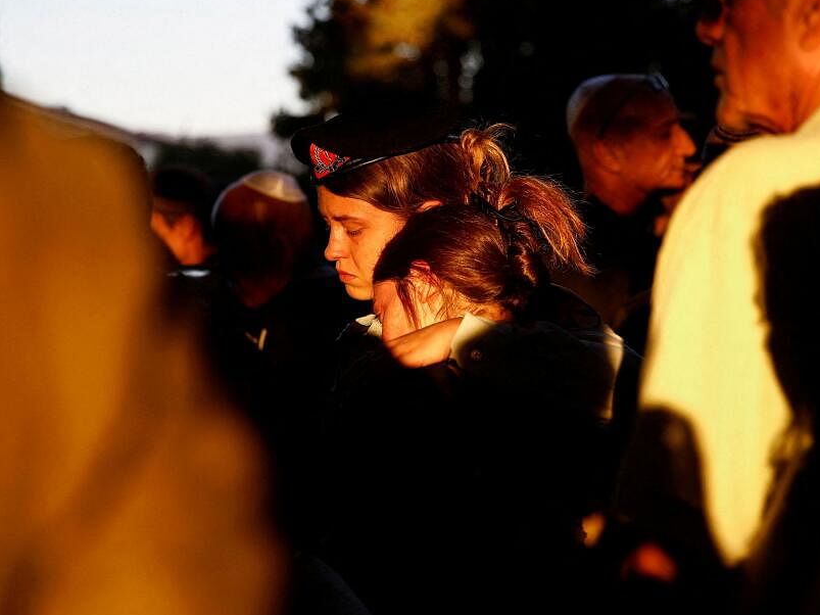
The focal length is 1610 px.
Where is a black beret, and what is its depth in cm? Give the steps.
Position in the image: (368, 140)
Edge pixels: (294, 153), (454, 124)
Size in pixels = √((454 - 294)² + (153 - 124)²) = 163 px
Real size ≈ 20.5 cm
Depth = focal length · real size / size in pixels = 1610 · 20.5 / 163 = 202.5 cm
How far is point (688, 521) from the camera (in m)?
1.40
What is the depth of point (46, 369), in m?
1.05
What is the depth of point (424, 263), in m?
1.80
